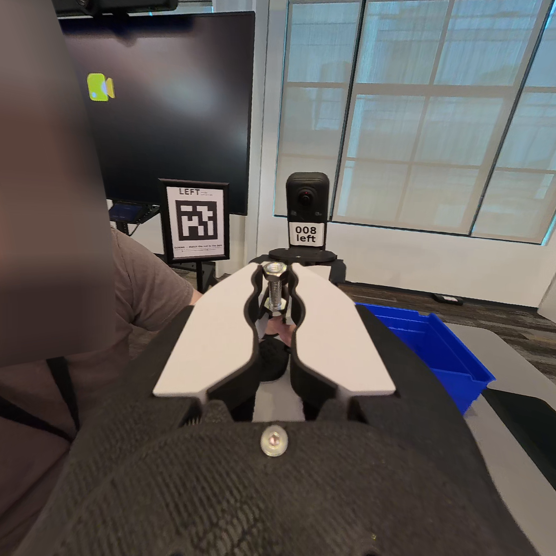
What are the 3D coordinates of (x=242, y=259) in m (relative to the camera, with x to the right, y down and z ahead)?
(-0.444, -0.236, 2.942)

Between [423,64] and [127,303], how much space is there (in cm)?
326.1

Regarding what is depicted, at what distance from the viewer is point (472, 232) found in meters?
2.617

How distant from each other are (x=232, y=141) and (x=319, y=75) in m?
1.845

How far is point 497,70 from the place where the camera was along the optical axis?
2.169 meters

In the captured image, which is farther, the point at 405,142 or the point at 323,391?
the point at 405,142

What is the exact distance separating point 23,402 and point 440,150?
10.826ft

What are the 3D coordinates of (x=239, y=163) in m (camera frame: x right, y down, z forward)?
(-0.229, -0.674, 1.370)

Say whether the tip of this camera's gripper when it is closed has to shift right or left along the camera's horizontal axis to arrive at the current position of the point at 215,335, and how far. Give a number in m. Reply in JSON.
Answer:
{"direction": "left", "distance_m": 0.021}

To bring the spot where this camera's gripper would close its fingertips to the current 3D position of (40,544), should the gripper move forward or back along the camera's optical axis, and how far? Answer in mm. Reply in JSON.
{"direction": "back", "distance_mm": 105}

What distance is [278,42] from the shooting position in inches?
91.85

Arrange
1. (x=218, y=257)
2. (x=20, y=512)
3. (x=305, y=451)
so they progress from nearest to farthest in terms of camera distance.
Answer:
(x=305, y=451) → (x=20, y=512) → (x=218, y=257)

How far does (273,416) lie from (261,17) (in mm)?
3127

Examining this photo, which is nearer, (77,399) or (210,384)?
(210,384)

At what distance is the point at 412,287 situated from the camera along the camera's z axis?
2877 mm

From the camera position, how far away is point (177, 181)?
0.826 meters

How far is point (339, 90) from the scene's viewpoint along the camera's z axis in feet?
7.980

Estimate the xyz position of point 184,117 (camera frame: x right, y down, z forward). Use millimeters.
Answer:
(-542, -927, 1349)

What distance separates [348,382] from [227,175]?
5.006 ft

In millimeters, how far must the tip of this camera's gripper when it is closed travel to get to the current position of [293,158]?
2940

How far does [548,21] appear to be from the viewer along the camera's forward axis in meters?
2.010

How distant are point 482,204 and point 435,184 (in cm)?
54.3

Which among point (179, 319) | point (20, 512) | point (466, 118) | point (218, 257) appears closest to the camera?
point (179, 319)

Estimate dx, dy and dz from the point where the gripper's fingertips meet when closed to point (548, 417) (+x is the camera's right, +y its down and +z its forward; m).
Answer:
(0.488, 0.257, 0.274)

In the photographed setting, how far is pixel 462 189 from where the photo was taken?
8.241 feet

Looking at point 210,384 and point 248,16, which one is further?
point 248,16

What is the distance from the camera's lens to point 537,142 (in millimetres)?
2274
